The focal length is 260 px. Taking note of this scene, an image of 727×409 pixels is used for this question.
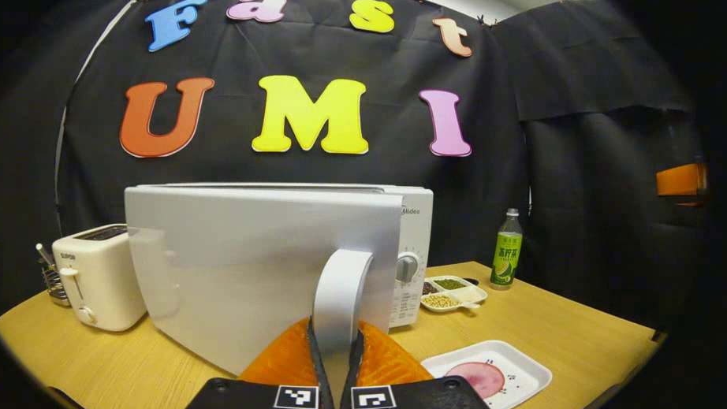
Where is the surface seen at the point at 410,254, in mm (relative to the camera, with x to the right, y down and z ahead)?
(63, 75, 321)

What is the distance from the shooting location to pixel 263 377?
70 millimetres

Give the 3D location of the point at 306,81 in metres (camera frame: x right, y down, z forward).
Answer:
(-0.164, -0.426, 0.667)

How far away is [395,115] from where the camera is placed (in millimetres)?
750

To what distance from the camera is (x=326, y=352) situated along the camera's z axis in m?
0.106

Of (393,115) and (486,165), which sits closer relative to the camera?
(393,115)

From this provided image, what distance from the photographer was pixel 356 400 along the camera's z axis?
0.057 m

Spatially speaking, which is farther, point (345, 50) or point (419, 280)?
point (345, 50)

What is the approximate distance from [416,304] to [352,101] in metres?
0.650

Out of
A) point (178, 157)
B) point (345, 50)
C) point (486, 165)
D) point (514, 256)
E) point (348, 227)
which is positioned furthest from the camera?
point (486, 165)

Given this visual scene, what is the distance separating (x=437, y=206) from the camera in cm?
79.2

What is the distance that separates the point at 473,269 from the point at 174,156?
2.969 feet

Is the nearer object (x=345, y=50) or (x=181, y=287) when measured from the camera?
(x=181, y=287)

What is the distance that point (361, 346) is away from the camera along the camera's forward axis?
10.2 centimetres

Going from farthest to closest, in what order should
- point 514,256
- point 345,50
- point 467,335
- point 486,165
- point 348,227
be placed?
point 486,165 > point 345,50 > point 514,256 > point 467,335 > point 348,227

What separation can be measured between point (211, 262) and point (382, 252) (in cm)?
12.5

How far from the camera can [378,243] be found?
5.30 inches

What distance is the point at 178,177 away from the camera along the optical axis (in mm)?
541

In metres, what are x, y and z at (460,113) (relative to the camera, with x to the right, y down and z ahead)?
(0.358, -0.376, 0.817)

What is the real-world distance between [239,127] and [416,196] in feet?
1.809

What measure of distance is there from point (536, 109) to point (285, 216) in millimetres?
1141

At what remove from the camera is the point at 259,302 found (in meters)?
0.151

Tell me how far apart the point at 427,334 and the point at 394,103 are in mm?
726
